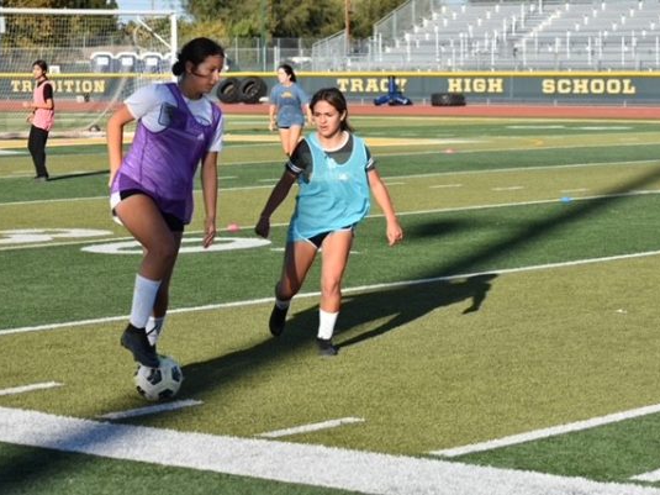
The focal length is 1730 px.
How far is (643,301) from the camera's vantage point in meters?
11.7

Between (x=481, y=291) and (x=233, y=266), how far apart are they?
237cm

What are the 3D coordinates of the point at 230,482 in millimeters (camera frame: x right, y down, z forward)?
(-374, 877, 6492)

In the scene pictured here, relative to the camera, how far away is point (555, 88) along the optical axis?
6062 centimetres

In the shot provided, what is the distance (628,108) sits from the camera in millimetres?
57352

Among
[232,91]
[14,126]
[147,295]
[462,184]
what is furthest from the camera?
[232,91]

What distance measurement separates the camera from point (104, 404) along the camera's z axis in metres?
8.10

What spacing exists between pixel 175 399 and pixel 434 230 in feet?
28.5

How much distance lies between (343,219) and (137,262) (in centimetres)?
463

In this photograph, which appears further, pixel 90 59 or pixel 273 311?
pixel 90 59

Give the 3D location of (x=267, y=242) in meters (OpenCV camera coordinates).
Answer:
(-0.57, -0.04, 15.61)

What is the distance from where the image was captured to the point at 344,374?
8945mm

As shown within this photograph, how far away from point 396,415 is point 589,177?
1645 cm

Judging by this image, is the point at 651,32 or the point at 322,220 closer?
the point at 322,220

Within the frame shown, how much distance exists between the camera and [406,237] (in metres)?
16.1

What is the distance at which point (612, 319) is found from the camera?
428 inches

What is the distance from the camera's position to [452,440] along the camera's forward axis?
23.8 ft

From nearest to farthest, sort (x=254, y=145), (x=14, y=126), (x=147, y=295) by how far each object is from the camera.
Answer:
(x=147, y=295) → (x=254, y=145) → (x=14, y=126)

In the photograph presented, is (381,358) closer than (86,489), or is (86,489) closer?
(86,489)

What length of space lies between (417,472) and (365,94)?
59.9 m

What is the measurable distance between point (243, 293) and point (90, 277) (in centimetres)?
148

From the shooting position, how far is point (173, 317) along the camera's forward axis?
11.0 meters

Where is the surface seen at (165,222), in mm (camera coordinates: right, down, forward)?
(-808, -121, 8547)
